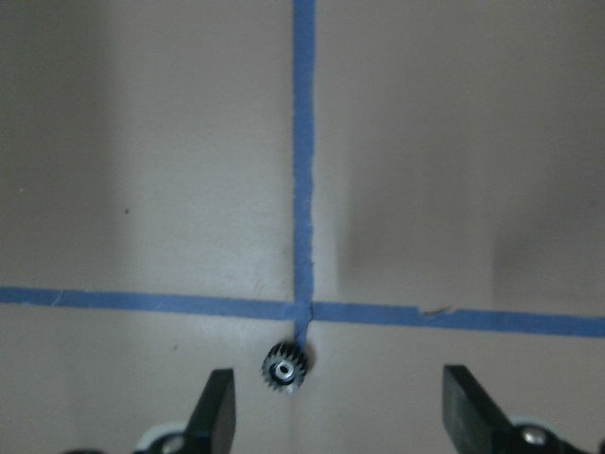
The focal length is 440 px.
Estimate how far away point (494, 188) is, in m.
0.188
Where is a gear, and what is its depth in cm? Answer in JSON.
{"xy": [285, 364], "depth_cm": 21.6}
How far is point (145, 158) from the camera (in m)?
0.217
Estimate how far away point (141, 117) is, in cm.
21.3
